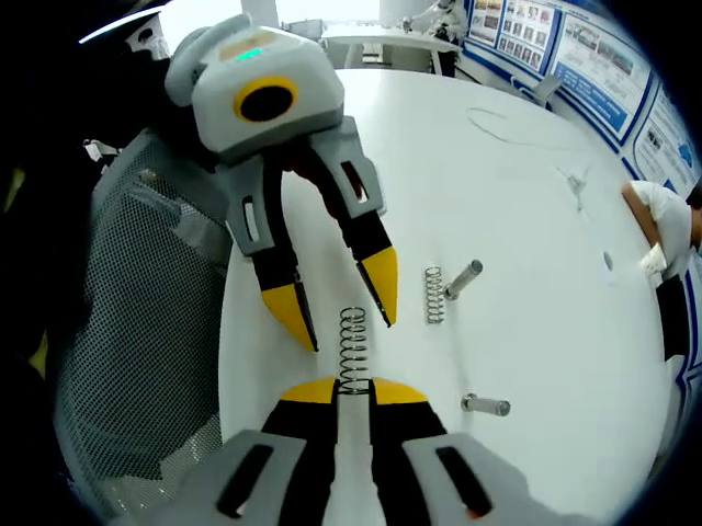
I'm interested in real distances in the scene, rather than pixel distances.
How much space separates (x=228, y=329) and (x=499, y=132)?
578 mm

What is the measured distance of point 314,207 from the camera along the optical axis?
25.5 centimetres

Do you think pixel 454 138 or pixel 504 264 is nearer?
pixel 504 264

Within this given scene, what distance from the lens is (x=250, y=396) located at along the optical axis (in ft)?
0.56

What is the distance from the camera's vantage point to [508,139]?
34.3cm

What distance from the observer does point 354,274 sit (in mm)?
219

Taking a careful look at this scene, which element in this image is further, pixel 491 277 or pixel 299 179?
pixel 299 179

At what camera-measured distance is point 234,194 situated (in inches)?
4.59

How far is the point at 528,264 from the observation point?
0.728 feet

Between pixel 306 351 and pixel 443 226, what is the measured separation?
0.19m

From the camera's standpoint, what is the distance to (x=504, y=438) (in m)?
0.14

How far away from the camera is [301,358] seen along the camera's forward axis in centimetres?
18.6

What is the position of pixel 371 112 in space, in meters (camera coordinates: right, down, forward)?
(0.031, -0.297, 0.360)

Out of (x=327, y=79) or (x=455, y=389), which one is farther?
(x=455, y=389)

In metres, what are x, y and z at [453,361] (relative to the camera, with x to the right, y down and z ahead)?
(0.088, 0.081, 0.182)

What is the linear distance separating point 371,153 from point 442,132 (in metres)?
0.16

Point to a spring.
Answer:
(351, 349)

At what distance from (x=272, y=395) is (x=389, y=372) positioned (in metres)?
0.10
